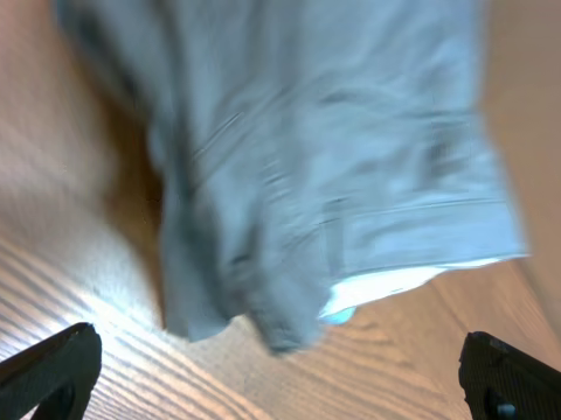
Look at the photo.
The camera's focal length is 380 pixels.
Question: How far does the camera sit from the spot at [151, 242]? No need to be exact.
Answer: I'd estimate 25 centimeters.

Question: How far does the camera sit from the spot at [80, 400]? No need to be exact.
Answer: I'd estimate 9 centimeters.

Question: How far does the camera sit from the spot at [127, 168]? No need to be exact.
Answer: I'd estimate 24 centimeters.

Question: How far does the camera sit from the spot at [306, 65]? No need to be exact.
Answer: I'd estimate 20 centimeters.

